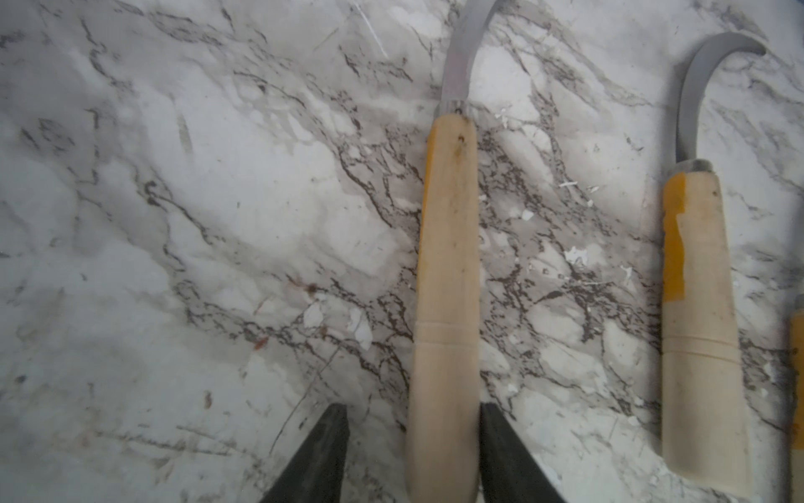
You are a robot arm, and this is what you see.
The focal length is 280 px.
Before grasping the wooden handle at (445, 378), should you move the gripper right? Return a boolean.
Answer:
True
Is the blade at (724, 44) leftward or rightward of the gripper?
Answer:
Right.
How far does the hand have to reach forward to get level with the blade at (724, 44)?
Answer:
16 cm.
